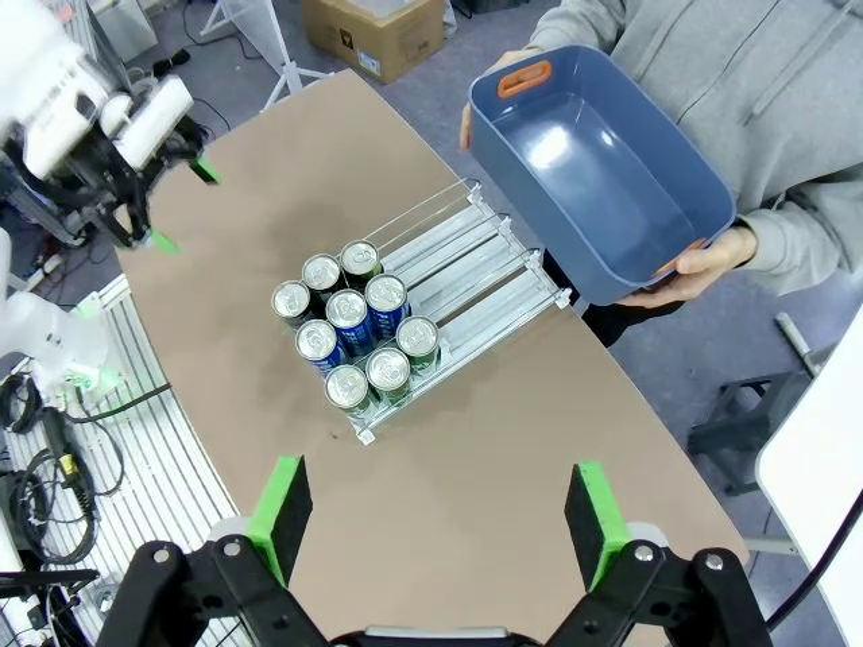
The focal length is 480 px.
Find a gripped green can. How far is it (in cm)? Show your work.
Location: (418, 336)
Edges: (398, 345), (438, 345)
Span in the image = 438 - 398 = 40 px
Physical span ~ 4.8 cm
Distance = focal length * physical span / span in the image = 480 * 4.8 / 40 = 57.6 cm
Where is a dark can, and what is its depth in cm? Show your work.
Location: (384, 290)
Edges: (370, 310), (406, 300)
Span in the image = sqrt((406 - 370)**2 + (310 - 300)**2) = 37 px
Physical span ~ 4.6 cm
Distance = focal length * physical span / span in the image = 480 * 4.6 / 37 = 59.7 cm
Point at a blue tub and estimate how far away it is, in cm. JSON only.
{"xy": [615, 192], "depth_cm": 54.0}
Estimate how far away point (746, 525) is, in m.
1.474
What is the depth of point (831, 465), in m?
0.649
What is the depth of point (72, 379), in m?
0.778
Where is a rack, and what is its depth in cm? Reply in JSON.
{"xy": [472, 276], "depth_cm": 74.9}
